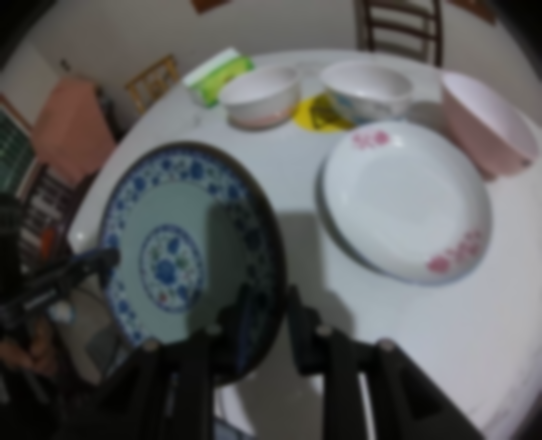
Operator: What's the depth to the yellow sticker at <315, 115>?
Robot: The yellow sticker at <315, 115> sits about 24.8 cm away.
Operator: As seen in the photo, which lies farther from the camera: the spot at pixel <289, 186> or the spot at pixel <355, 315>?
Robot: Probably the spot at pixel <289, 186>.
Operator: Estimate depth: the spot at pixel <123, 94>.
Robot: Approximately 132.8 cm.
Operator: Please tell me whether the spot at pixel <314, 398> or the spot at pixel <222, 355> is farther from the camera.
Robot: The spot at pixel <314, 398> is the more distant one.
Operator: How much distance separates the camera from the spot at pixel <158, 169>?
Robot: About 14.9 cm.
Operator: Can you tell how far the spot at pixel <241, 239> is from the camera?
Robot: Close to 13.2 cm.
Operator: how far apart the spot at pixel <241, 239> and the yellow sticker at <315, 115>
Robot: Around 21.9 cm.
